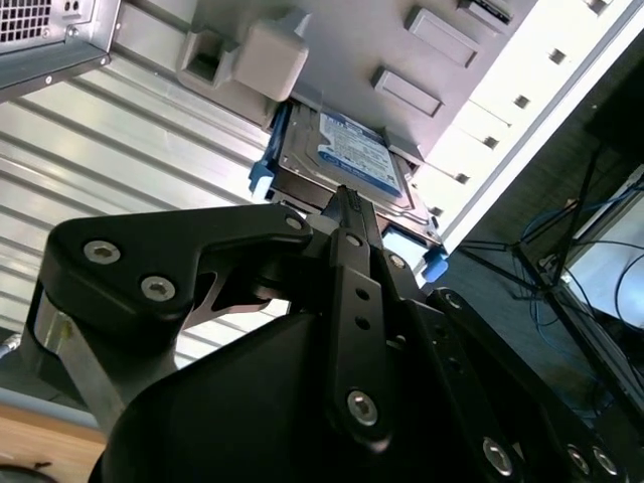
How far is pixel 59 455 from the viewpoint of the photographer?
0.84 metres

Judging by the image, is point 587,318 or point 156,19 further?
point 587,318

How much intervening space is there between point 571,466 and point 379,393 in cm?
4.1

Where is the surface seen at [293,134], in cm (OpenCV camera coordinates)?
(-1.6, -6.2, 23.4)

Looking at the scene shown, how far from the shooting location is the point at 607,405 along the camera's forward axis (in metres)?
1.82

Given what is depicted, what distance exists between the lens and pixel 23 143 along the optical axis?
1.157 feet

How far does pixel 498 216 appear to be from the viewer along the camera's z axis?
51.93 inches

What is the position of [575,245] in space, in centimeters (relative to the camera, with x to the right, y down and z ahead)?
(81.3, 1.8, 126.1)

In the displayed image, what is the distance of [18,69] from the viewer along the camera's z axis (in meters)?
0.22

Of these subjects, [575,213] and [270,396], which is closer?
[270,396]

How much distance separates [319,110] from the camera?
0.30 m

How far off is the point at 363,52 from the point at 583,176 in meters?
1.23

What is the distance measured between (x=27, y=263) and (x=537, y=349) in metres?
1.81

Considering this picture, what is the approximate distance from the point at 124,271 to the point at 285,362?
0.03 meters

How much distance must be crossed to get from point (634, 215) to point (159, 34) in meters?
1.36

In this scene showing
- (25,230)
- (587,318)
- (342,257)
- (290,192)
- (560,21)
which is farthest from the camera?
(587,318)

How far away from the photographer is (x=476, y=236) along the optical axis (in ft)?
4.46

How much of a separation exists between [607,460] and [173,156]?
35.8cm

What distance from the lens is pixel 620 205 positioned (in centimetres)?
117.0

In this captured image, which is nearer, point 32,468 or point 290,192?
point 290,192

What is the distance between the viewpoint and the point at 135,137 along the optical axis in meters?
0.35

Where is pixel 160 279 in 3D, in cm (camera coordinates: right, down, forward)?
(-3.1, 0.8, 7.6)

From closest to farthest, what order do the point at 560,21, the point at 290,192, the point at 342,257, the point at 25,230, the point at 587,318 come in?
the point at 342,257
the point at 290,192
the point at 560,21
the point at 25,230
the point at 587,318
